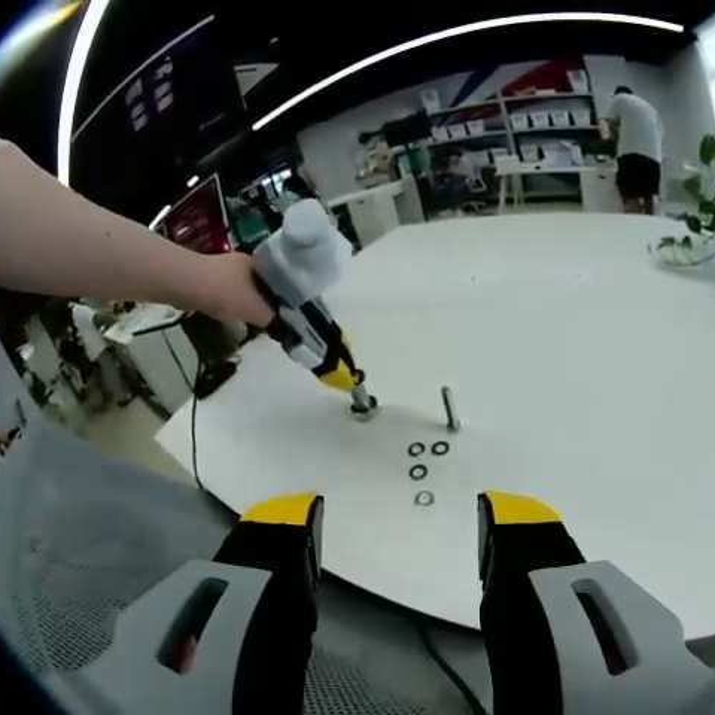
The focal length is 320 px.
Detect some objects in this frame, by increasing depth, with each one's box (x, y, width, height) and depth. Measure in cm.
- metal bolt: [441, 386, 21, 47]; 33.0 cm
- white desk: [496, 161, 125, 52]; 194.4 cm
- white desk: [328, 176, 97, 71]; 324.5 cm

